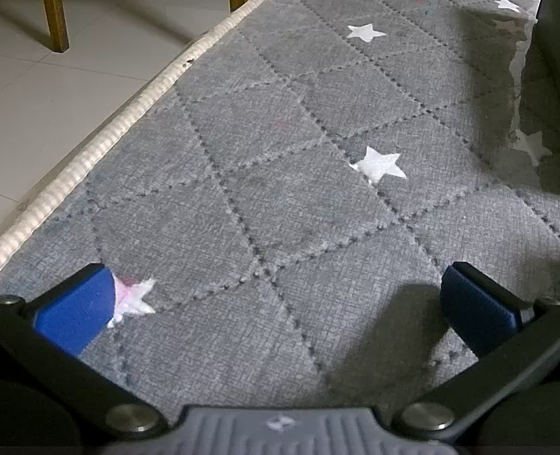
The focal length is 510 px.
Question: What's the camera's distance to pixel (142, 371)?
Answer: Around 13.8 centimeters.

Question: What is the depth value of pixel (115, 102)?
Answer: Around 139.0 centimeters.

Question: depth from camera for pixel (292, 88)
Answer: Around 23.9 centimeters.

